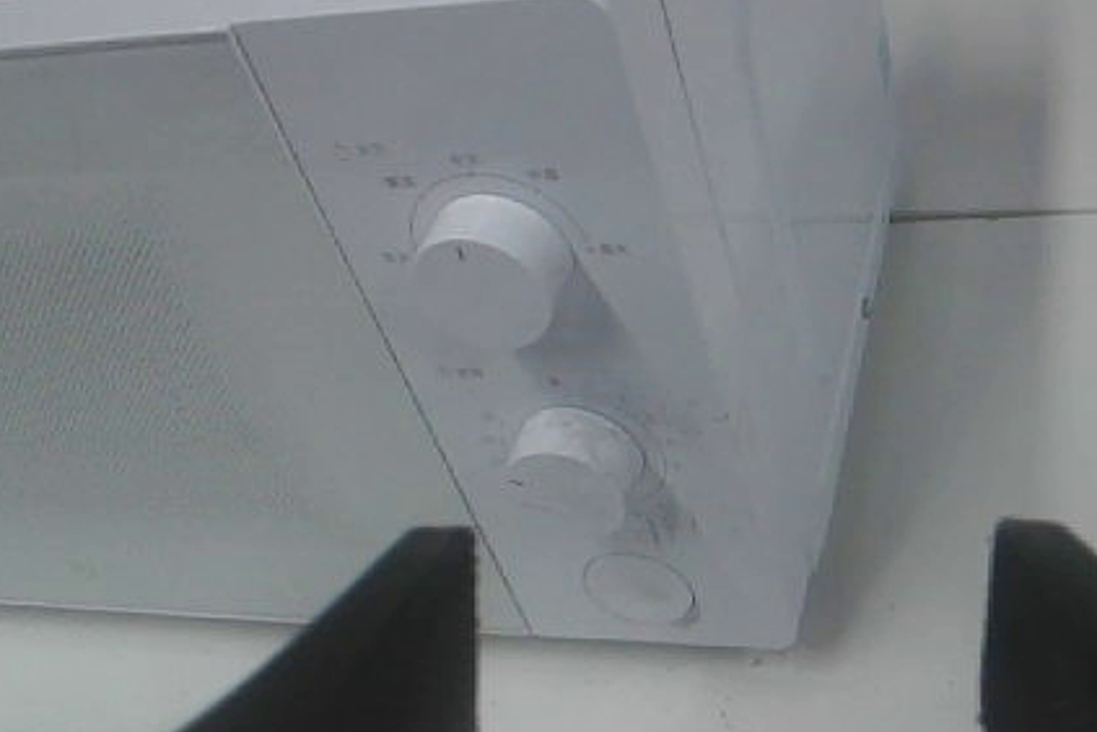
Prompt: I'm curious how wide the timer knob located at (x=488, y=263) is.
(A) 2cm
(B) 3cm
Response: B

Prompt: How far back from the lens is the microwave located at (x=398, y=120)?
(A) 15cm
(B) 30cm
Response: B

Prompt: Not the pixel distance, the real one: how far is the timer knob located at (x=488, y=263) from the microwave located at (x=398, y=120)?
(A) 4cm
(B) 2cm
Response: A

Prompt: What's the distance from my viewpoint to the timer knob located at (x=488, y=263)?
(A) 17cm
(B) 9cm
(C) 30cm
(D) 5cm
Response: C

